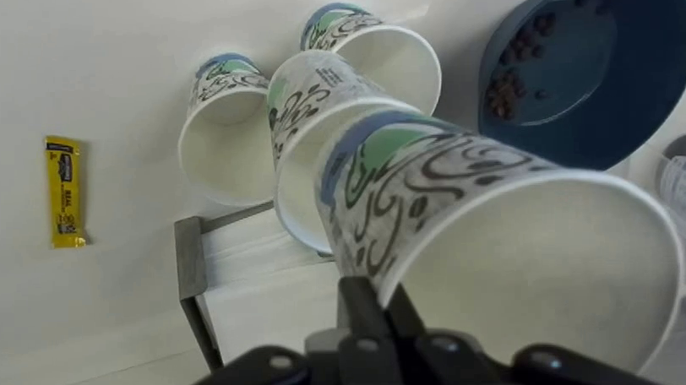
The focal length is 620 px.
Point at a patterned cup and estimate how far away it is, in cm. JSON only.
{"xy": [525, 246], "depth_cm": 20.4}
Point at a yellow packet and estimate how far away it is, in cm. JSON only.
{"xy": [64, 149], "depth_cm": 50.4}
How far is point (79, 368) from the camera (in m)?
0.66
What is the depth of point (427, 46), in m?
0.39
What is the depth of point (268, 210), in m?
0.55
